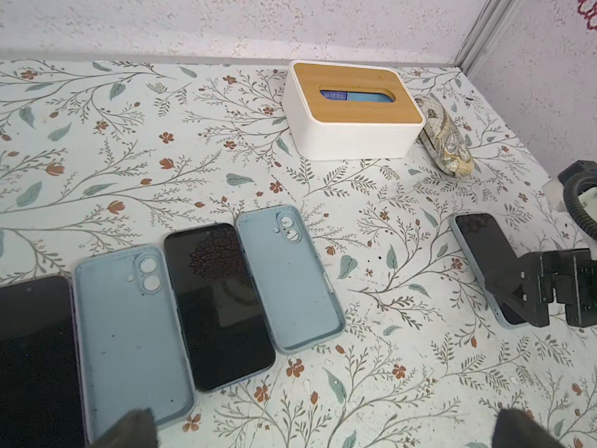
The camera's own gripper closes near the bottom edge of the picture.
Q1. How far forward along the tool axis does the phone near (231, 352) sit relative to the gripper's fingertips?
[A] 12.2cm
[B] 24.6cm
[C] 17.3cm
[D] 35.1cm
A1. [C] 17.3cm

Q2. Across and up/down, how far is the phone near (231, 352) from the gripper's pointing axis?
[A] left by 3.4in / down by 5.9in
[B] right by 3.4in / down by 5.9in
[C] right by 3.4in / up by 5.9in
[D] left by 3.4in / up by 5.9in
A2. [A] left by 3.4in / down by 5.9in

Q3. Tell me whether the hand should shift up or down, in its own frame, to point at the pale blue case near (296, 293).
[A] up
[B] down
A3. [B] down

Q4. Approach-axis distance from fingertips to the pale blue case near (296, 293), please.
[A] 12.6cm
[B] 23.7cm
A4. [B] 23.7cm

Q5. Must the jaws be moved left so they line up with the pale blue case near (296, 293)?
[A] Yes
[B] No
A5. [A] Yes

